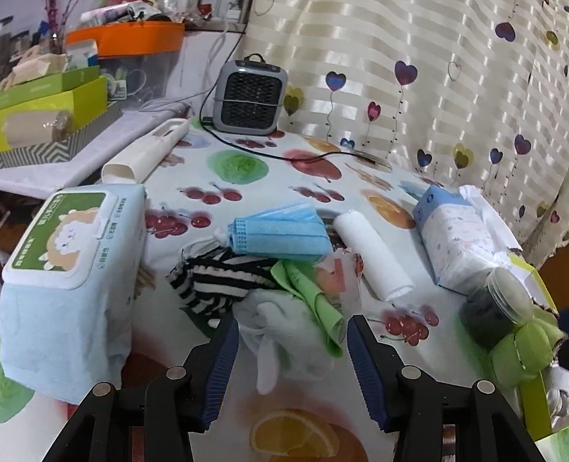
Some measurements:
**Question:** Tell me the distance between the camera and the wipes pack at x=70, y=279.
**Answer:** Its depth is about 0.097 meters.

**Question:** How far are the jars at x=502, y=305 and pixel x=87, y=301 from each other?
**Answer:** roughly 0.307 meters

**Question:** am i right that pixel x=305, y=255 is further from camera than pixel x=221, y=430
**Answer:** yes

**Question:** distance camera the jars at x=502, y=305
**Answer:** 0.174 meters from the camera.

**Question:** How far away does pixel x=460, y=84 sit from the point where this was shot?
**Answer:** 0.474 meters from the camera.

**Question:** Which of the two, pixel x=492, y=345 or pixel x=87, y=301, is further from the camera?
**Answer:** Pixel x=492, y=345 is farther.

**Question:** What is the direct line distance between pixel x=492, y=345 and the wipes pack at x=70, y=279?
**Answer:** Looks like 0.344 meters.

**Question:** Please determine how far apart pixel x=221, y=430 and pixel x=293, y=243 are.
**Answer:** The distance is about 0.129 meters.

